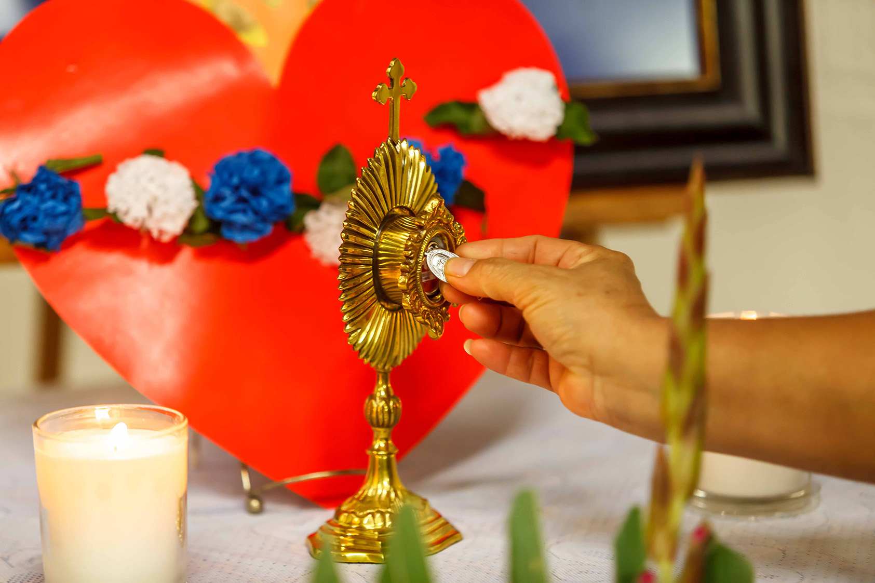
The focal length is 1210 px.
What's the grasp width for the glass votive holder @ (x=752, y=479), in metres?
Just about 0.071 metres.
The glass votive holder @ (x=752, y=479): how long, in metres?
Roughly 0.126 metres.
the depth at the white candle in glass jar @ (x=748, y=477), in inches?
Depth: 29.2 inches.
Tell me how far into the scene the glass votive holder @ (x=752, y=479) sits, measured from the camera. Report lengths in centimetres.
Close to 74.3 centimetres.
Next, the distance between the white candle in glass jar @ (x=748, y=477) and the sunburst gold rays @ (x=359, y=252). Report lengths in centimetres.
roughly 28.3 centimetres
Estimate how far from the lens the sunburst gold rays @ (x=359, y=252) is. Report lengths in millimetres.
657 millimetres from the camera.
